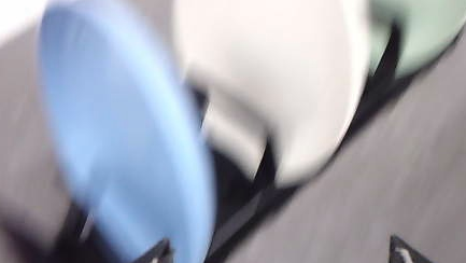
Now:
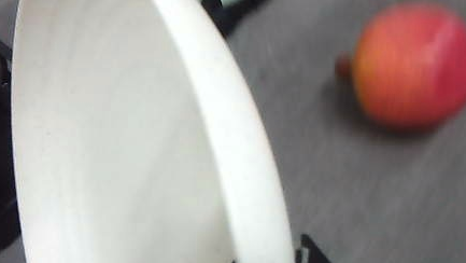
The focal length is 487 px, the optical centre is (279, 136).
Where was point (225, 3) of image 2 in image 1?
[402, 70]
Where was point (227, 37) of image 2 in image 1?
[400, 101]
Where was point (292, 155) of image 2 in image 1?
out of view
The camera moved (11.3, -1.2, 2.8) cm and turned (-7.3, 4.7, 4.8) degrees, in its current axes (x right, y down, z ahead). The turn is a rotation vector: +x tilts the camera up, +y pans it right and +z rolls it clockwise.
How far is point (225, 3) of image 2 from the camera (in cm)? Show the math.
Same point in image 1: (402, 70)
Lens distortion: small
Corrected for the turn = (402, 70) rotated by (7.3, -4.7, -4.8) degrees = (354, -2)
Shift in x = 354 - 225 = 129 px
Pixels from centre = 354 - 279 = 75 px
Depth = (focal length · move right - pixels from centre · move ahead) / shift = (487 · 11.3 - 75 · 2.8) / 129 = (5503.1 - 210) / 129 = 5293.1 / 129 = 41.0 cm
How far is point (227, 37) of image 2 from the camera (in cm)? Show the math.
Same point in image 1: (400, 101)
Lens distortion: small
Corrected for the turn = (400, 101) rotated by (7.3, -4.7, -4.8) degrees = (354, 30)
Shift in x = 354 - 227 = 127 px
Pixels from centre = 354 - 279 = 75 px
Depth = (focal length · move right - pixels from centre · move ahead) / shift = (487 · 11.3 - 75 · 2.8) / 127 = (5503.1 - 210) / 127 = 5293.1 / 127 = 41.7 cm
